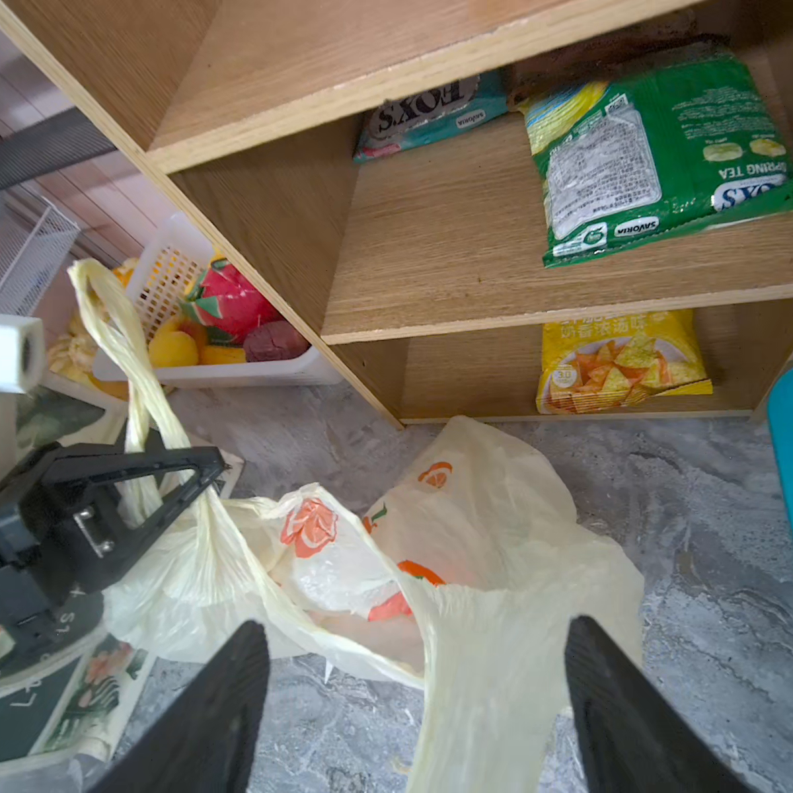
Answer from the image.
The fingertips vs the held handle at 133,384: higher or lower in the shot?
lower
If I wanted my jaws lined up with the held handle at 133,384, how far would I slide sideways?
14.6 centimetres to the left
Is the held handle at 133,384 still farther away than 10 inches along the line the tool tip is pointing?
no
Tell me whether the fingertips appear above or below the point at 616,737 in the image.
above
